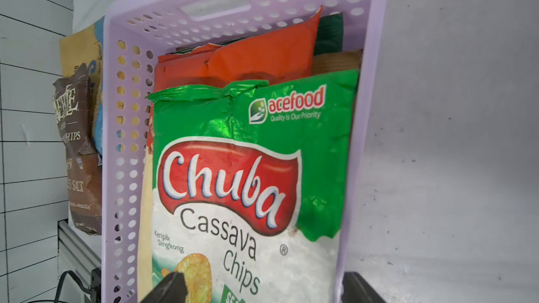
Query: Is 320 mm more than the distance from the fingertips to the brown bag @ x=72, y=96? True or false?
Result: False.
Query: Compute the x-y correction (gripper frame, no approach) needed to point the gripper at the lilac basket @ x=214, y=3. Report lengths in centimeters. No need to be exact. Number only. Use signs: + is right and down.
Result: -4, -12
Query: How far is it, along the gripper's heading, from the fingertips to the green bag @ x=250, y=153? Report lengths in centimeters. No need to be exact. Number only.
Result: 7
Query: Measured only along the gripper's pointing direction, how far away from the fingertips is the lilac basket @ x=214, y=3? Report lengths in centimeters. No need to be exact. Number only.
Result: 15
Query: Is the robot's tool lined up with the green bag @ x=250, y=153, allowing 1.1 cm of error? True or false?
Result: False.
